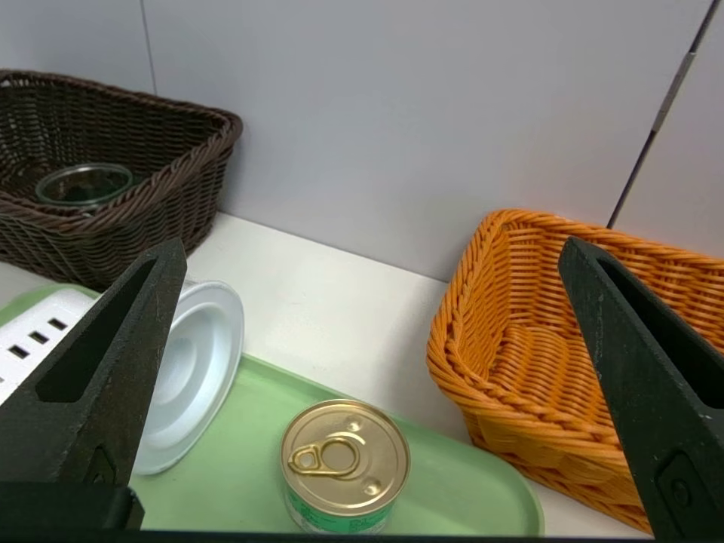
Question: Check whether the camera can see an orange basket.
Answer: Yes

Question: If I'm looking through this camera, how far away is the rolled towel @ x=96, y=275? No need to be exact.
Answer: No rolled towel in view, so I can't say.

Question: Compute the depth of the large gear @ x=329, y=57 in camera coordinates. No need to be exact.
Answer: There isn't a large gear in this view.

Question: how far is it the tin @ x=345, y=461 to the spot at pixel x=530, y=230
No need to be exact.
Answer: Looks like 222 millimetres.

